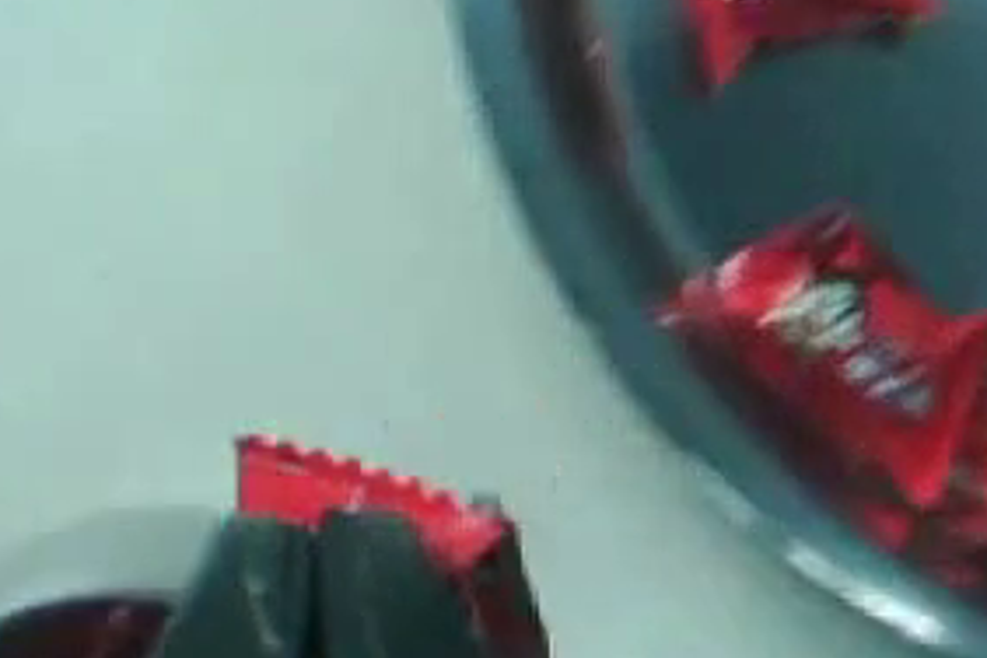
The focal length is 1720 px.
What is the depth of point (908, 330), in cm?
24.9
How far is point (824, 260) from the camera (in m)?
0.251
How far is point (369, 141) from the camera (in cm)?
27.1
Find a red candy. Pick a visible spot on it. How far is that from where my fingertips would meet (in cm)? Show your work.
Where the fingertips would meet: at (320, 638), depth ≈ 12.0 cm
Red candy: at (810, 306), depth ≈ 24.9 cm
Forward = object depth − fingertip depth = 24.9 − 12.0 = 12.9 cm
Right of the fingertips ≈ 7.0 cm
Down from the fingertips ≈ -1.4 cm
Straight-line distance = √(forward² + right² + down²) = √(12.9² + 7.0² + (-1.4)²) = 14.7 cm
